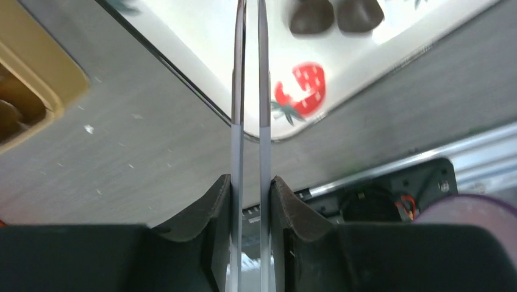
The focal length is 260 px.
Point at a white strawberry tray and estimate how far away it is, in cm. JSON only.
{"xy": [327, 64], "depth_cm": 23.4}
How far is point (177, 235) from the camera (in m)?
0.066
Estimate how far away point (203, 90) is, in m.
0.245
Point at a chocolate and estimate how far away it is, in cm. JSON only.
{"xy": [360, 12], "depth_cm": 19.1}
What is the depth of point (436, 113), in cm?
25.9
